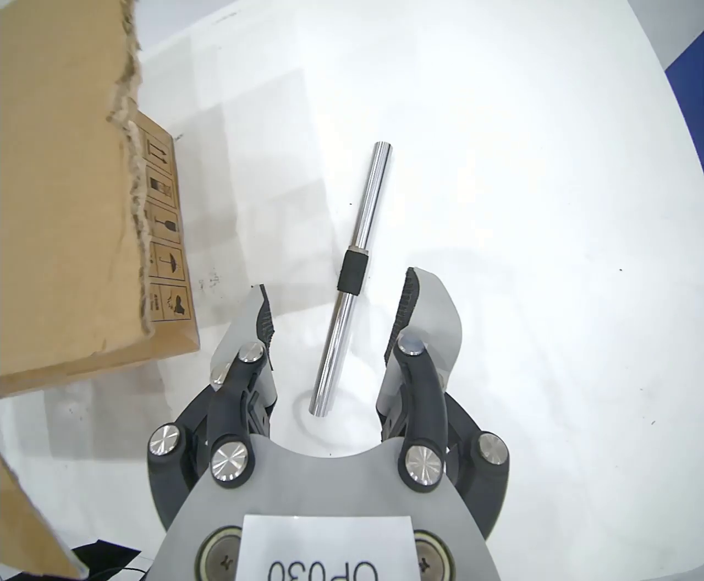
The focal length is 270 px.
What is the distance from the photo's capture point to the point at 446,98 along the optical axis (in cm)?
20.7

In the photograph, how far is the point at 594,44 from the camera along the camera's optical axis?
181mm

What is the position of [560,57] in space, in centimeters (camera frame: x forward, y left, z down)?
(18.7, -18.0, -18.1)

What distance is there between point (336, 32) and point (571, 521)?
44.9 cm

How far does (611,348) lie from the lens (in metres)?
0.168

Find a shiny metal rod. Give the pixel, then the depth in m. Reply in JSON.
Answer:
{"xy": [362, 220], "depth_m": 0.205}

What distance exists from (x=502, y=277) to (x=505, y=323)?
3.4 cm

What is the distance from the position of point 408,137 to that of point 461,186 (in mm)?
60

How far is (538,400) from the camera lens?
7.00 inches

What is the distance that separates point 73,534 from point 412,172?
54.5 cm

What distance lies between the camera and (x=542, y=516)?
171mm

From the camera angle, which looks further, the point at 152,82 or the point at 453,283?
the point at 152,82

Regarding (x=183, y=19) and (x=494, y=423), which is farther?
(x=183, y=19)

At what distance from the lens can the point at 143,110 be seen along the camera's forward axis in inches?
11.24

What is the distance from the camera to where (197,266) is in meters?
0.253

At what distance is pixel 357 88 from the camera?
0.225 meters

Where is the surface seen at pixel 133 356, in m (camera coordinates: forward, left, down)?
(0.194, 0.154, 0.057)
